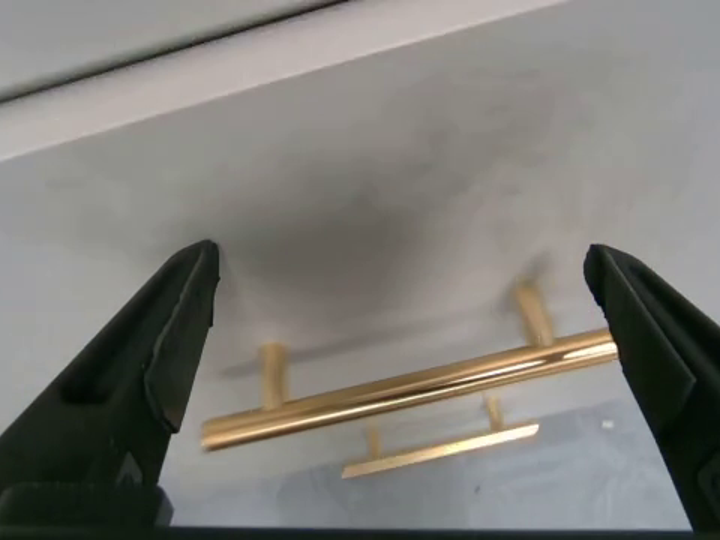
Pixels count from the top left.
Camera-to-spot at pixel (504,510) range? In camera coordinates, the spot at pixel (504,510) has a depth of 21.1 in.
Out of the spot at pixel (332,318) and the spot at pixel (626,465), which one is the farther away? Comparing the spot at pixel (332,318) with the spot at pixel (626,465), the object at greater depth is the spot at pixel (626,465).
Work out how far the spot at pixel (461,518) is from the camera's viewpoint. Seen from the camera, the spot at pixel (461,518) lies at a depth of 21.3 in.
is the spot at pixel (530,510) more distant from the lens than the spot at pixel (293,303)
Write 1 for yes and 0 for no. 1
Camera distance of the spot at pixel (656,503)? As far as I can tell, the spot at pixel (656,503) is 20.0 in from the camera.
Q: distance between the spot at pixel (530,510) and the spot at pixel (504,510)? The spot at pixel (530,510) and the spot at pixel (504,510) sit about 1.1 in from each other.
